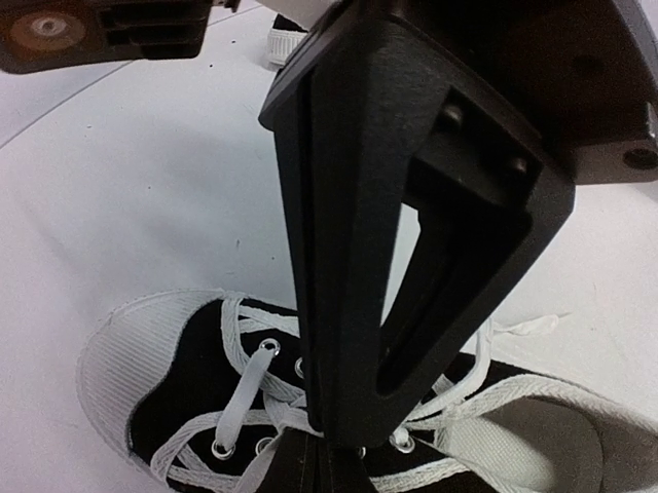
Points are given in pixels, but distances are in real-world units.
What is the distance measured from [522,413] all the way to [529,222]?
10.7 cm

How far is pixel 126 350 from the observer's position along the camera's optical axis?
0.127 meters

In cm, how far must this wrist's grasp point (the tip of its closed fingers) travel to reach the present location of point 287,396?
2.6

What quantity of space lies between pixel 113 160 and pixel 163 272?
133 mm

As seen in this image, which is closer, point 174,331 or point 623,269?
point 174,331

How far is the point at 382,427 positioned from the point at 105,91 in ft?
1.408

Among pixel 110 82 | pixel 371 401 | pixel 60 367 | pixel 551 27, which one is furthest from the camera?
pixel 110 82

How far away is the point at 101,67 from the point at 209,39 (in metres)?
0.160

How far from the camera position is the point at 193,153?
0.258m

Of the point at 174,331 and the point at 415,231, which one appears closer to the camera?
the point at 174,331

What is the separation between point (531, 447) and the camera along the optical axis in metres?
0.122

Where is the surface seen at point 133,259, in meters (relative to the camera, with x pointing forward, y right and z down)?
(0.197, -0.116, 0.012)

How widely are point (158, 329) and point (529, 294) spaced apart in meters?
0.210

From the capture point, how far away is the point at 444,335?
67 millimetres

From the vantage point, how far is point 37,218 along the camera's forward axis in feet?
0.701

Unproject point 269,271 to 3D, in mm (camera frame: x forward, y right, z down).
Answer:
(197, -29, 18)

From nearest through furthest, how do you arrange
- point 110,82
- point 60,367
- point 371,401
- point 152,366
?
point 371,401
point 152,366
point 60,367
point 110,82

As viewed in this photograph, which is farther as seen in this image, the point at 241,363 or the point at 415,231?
the point at 415,231

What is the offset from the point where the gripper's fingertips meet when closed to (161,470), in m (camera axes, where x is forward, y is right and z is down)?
(0.001, -0.055, 0.028)

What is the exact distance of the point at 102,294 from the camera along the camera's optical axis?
0.592ft

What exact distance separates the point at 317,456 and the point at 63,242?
228 millimetres

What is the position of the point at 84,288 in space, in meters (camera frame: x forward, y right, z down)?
(0.182, -0.146, 0.030)

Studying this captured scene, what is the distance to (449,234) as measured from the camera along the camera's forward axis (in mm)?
81

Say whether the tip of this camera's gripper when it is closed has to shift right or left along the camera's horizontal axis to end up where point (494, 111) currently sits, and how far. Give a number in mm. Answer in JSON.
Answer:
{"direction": "right", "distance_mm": 28}

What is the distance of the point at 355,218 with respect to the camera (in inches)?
1.90

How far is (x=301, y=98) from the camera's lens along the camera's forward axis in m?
0.064

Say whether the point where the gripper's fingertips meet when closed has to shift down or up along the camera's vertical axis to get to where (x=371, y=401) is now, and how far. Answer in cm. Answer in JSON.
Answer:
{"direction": "up", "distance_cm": 2.0}
